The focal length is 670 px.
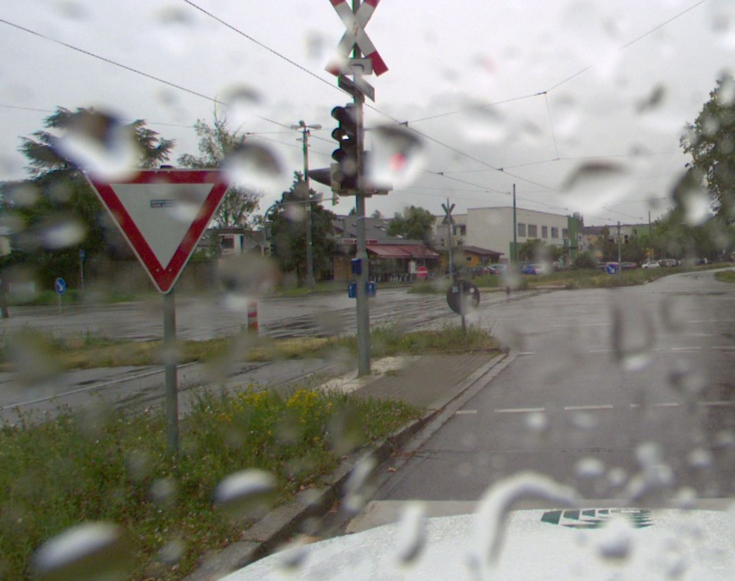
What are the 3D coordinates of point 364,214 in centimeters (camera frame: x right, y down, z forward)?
(2, -102, 949)

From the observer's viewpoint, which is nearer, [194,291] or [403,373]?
[403,373]

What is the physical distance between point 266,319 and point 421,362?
587 cm

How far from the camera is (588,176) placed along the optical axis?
3388cm

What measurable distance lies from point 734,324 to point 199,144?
45.4 metres

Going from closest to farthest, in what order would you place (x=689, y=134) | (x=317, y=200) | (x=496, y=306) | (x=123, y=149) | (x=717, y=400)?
(x=717, y=400), (x=496, y=306), (x=689, y=134), (x=317, y=200), (x=123, y=149)

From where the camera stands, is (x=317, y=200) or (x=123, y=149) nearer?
(x=317, y=200)

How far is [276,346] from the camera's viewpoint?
13.3 metres

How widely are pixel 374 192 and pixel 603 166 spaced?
90.0 feet

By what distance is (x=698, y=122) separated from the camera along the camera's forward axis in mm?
46317

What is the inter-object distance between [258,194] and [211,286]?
8.12 m

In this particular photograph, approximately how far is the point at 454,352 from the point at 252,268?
41634 mm

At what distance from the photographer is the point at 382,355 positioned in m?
11.1

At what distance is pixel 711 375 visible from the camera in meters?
7.73

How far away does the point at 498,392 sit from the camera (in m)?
7.67

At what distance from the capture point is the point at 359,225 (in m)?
9.45

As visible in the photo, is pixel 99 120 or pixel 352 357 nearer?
pixel 352 357

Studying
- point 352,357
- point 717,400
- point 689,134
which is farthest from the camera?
point 689,134

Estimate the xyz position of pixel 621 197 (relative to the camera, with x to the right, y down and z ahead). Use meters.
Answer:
(13.28, -4.85, 33.63)

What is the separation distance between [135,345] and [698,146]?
4605cm

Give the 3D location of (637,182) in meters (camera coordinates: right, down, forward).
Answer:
(13.90, -5.58, 32.91)

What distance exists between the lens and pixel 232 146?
5408 centimetres

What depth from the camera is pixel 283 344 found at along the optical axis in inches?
544
